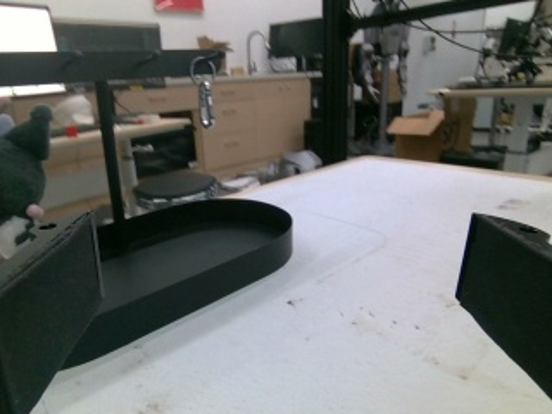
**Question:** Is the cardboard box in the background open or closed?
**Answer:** The cardboard box is open.

**Question:** Say the depth of the tray located at (221, 250). (in mm) Number only.
**Answer:** 378

**Question:** Now find how far the tray located at (221, 250) is from the crossbar located at (69, 66). (in mm) Number only.
**Answer:** 214

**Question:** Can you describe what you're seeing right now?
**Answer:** I see a white tabletop with a black stand that has a rounded tray base and a metal clip hanging from its bar, a dark plush toy at the left, and a cluttered workspace with cabinets, monitors and a cardboard box behind.

**Question:** Is the crossbar located at (69, 66) more than 170 millimetres from where the picture was taken? (Y/N)
**Answer:** Y

**Question:** Depth-wise, which is further back, the spot at (525, 123) or the spot at (244, 90)?
**Answer:** spot at (244, 90)

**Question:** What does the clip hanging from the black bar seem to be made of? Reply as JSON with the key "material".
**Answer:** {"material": "metal"}

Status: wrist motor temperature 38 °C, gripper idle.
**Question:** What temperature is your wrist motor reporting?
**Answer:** 38 °C

